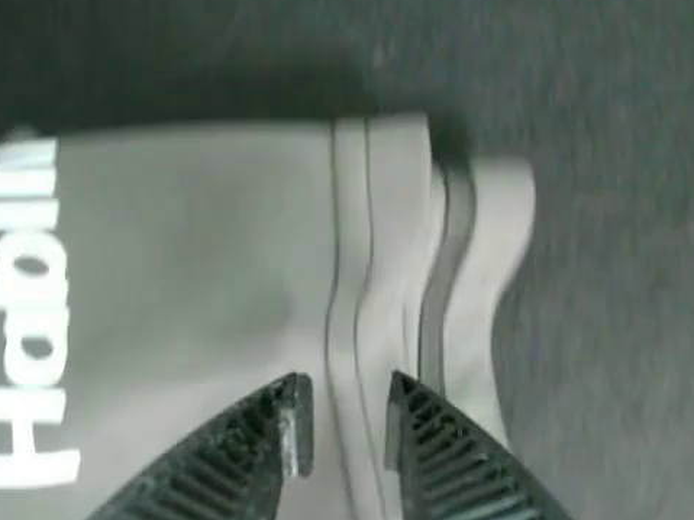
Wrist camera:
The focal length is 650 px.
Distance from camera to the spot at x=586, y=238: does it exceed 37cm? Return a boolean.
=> false
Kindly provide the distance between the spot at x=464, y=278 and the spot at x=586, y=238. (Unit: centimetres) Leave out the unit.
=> 3.4
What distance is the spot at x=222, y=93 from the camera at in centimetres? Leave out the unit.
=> 15.5
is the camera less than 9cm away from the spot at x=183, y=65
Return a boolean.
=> false
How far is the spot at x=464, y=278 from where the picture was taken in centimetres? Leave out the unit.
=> 14.8
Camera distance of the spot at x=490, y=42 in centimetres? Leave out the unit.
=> 15.3
